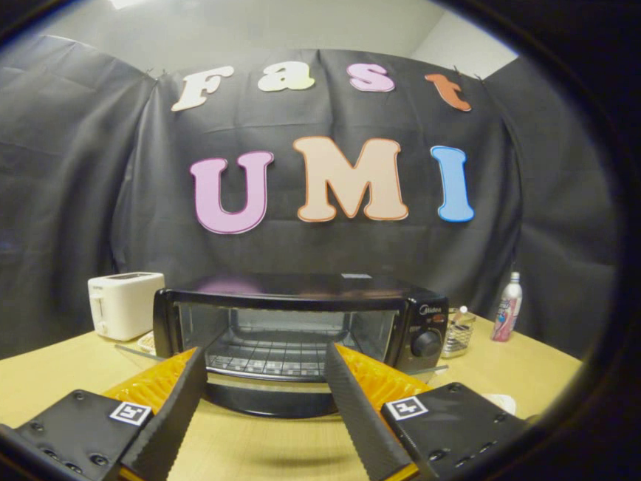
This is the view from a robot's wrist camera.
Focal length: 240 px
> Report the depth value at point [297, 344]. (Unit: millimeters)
~409 mm
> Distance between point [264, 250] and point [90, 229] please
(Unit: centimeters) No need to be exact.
~66 cm
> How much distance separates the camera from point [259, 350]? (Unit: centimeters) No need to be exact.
~37 cm
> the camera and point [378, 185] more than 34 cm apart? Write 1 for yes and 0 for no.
1
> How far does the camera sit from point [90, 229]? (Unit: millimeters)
~574 mm
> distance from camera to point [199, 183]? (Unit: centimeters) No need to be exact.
~74 cm
